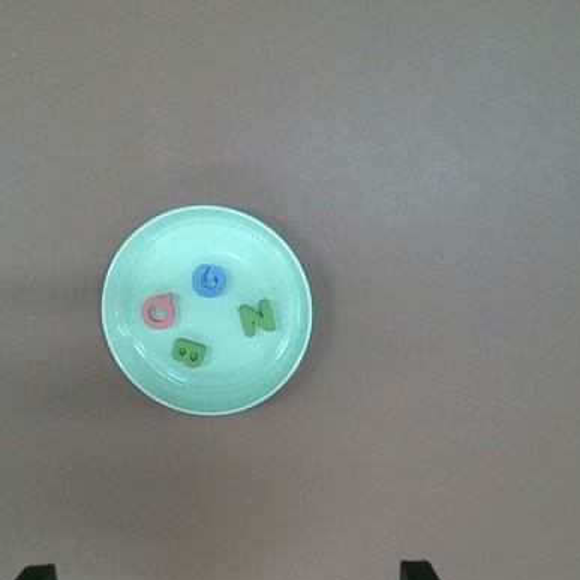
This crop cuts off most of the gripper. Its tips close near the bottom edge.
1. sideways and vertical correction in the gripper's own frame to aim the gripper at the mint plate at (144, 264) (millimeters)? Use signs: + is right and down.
[-102, -107]
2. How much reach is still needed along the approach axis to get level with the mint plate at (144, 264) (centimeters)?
40.3
